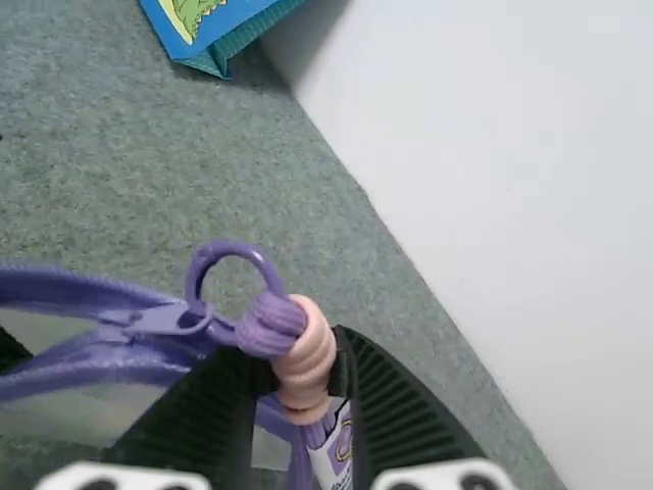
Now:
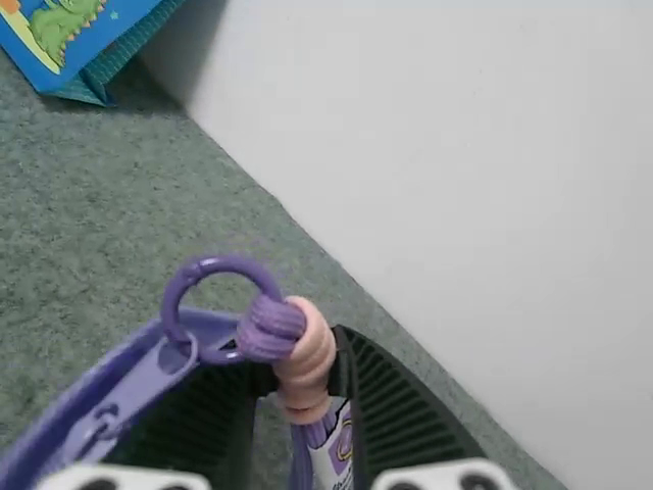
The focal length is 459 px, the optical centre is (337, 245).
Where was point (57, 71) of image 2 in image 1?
[190, 42]
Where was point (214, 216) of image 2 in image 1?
[305, 198]
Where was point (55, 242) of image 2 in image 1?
[169, 199]
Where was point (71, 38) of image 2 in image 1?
[207, 13]
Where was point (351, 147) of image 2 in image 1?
[447, 153]
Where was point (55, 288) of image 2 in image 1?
[165, 240]
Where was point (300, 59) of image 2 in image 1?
[413, 60]
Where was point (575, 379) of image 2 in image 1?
[634, 424]
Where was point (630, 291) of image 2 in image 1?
out of view
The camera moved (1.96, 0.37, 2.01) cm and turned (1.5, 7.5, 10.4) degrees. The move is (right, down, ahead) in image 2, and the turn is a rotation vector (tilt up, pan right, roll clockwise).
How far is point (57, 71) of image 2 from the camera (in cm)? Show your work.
Same point in image 1: (190, 42)
Lens distortion: small
With the camera's turn undone = (190, 42) rotated by (-1.5, -7.5, -10.4) degrees = (87, 82)
Shift in x = 87 - 57 = 30 px
Pixels from centre = 87 - 337 = -250 px
Depth = (focal length * move right - pixels from centre * move ahead) / shift = (459 * 1.96 - (-250) * 2.01) / 30 = (899.64 - (-502.5)) / 30 = 1402.14 / 30 = 46.7 cm
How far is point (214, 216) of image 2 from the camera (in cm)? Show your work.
Same point in image 1: (305, 198)
Lens distortion: small
With the camera's turn undone = (305, 198) rotated by (-1.5, -7.5, -10.4) degrees = (237, 221)
Shift in x = 237 - 214 = 23 px
Pixels from centre = 237 - 337 = -100 px
Depth = (focal length * move right - pixels from centre * move ahead) / shift = (459 * 1.96 - (-100) * 2.01) / 23 = (899.64 - (-201)) / 23 = 1100.64 / 23 = 47.9 cm
